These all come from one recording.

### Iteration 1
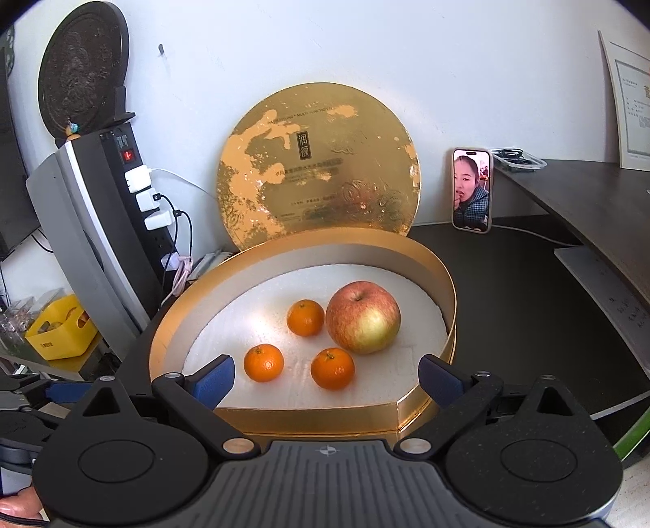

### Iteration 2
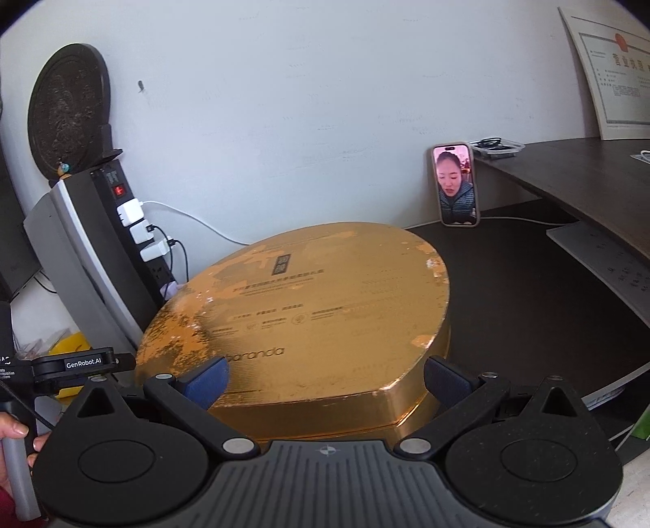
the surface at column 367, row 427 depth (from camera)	208 mm
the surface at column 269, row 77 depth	484 mm
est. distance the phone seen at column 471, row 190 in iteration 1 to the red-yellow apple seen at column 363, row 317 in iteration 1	383 mm
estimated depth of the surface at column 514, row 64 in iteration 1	396 mm
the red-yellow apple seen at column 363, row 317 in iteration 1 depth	303 mm
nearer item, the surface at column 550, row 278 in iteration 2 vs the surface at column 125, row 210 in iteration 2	The surface at column 550, row 278 in iteration 2
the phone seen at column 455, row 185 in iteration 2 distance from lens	524 mm
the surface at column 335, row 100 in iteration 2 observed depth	505 mm
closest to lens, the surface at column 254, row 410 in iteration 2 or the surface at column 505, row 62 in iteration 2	The surface at column 254, row 410 in iteration 2
